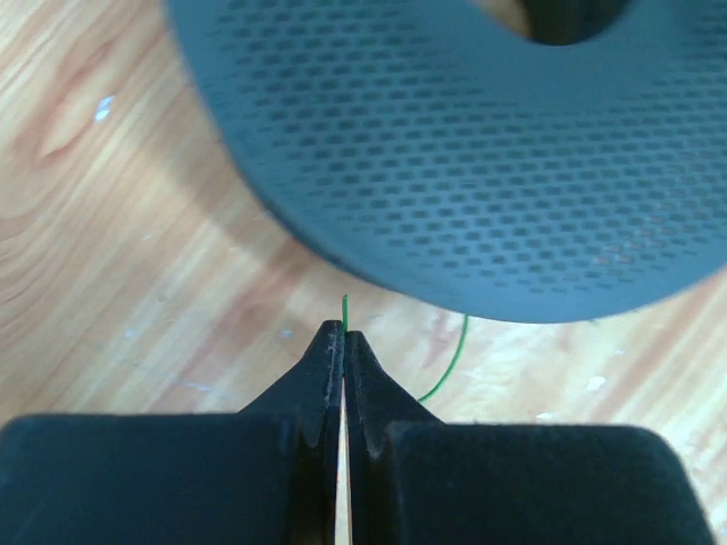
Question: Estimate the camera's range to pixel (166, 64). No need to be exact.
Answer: around 173 millimetres

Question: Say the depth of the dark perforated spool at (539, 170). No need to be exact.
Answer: around 127 millimetres

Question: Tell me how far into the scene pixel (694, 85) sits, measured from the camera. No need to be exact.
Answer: around 134 millimetres

